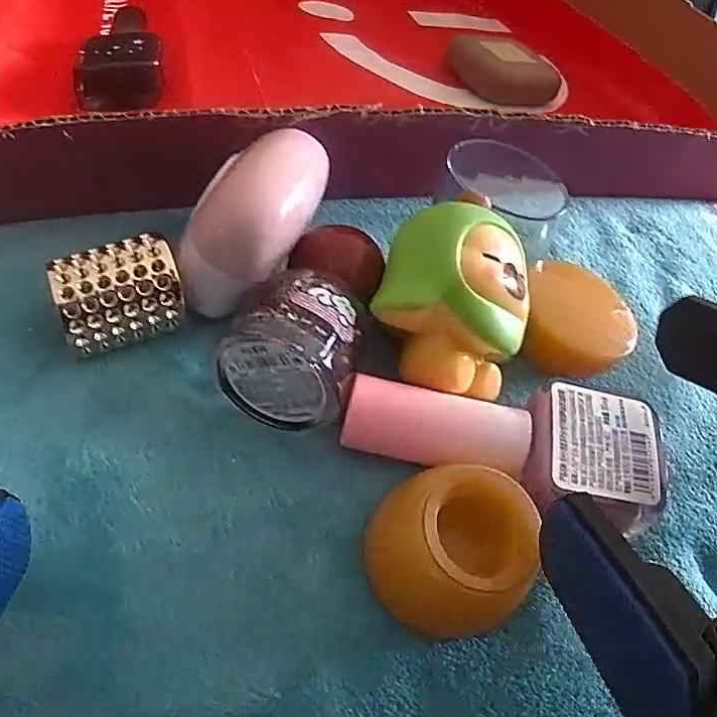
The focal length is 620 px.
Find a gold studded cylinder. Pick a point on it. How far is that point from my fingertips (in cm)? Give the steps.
Where the fingertips would meet: at (279, 482), depth ≈ 13.1 cm
Gold studded cylinder: at (116, 294), depth ≈ 14.1 cm
Forward = object depth − fingertip depth = 14.1 − 13.1 = 1.0 cm
Right of the fingertips ≈ -3.8 cm
Down from the fingertips ≈ -4.1 cm
Distance = √(forward² + right² + down²) = √(1.0² + (-3.8)² + (-4.1)²) = 5.7 cm
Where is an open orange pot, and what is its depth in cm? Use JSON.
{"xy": [455, 560], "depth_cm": 11.2}
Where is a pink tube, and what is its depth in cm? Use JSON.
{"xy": [433, 431], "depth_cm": 13.1}
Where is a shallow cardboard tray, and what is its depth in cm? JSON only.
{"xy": [135, 167], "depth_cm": 17.0}
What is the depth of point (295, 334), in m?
0.131
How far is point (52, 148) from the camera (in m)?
0.156
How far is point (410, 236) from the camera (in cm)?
14.6
